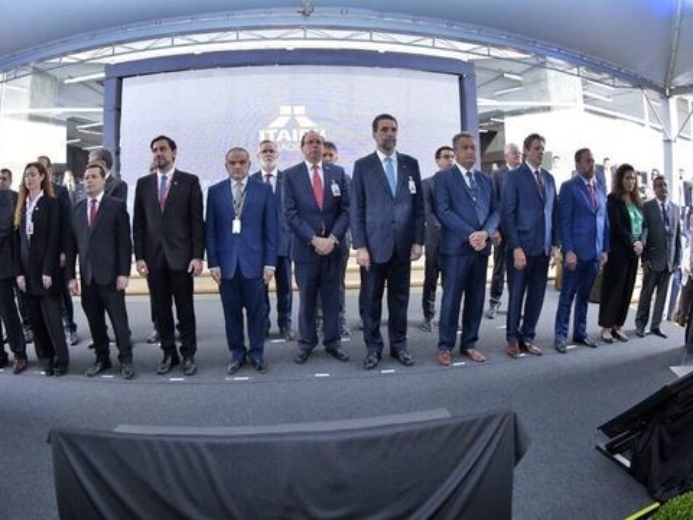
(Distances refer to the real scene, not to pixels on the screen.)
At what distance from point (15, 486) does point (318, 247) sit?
175cm

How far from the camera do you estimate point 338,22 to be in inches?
148

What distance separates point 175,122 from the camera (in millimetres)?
5375

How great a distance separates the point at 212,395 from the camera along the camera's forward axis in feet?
7.06

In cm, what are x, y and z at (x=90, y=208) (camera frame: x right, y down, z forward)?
(-153, -31, 244)

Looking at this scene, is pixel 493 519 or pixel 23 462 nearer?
pixel 493 519

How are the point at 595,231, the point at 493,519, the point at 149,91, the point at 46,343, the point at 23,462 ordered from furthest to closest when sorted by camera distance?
the point at 149,91 > the point at 595,231 > the point at 46,343 > the point at 23,462 > the point at 493,519

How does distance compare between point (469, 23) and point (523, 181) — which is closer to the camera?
point (523, 181)

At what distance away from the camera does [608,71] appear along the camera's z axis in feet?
13.5

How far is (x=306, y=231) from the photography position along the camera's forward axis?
2.60 m

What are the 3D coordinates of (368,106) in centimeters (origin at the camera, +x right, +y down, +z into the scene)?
(28, -203, 563)

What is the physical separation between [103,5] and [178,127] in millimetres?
2019

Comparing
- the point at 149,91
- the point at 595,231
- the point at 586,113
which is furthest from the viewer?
the point at 586,113

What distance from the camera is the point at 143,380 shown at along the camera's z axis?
233 cm

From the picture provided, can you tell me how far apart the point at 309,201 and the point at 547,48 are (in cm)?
292

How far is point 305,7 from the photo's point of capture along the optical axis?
11.8 feet

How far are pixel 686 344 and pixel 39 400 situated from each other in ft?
12.3

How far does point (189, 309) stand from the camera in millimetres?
2495

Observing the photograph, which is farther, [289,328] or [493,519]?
[289,328]

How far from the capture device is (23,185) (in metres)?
2.47

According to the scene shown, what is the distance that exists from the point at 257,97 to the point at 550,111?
6791mm

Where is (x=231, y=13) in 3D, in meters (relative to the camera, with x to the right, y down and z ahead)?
(-1.00, -2.14, 3.64)

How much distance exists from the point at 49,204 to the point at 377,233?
2000 millimetres
